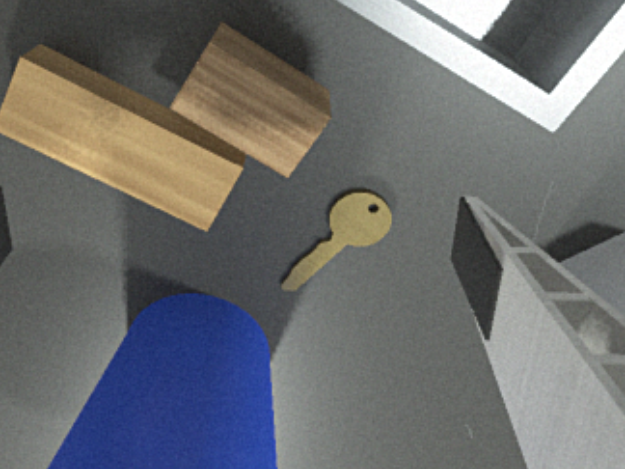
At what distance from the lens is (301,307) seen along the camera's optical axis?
0.822 feet

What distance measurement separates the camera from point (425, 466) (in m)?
0.30

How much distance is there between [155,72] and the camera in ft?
0.65

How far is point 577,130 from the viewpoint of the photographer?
0.689 ft

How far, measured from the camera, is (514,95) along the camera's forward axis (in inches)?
6.48

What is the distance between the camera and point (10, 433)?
28.9 cm

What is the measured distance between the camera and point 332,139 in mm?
212

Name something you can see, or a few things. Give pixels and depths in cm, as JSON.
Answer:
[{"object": "block", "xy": [253, 101], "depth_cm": 17.6}, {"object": "key", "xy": [346, 230], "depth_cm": 22.7}]

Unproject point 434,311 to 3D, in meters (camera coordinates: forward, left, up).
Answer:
(0.251, -0.047, -0.029)

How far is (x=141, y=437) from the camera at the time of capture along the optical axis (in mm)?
180
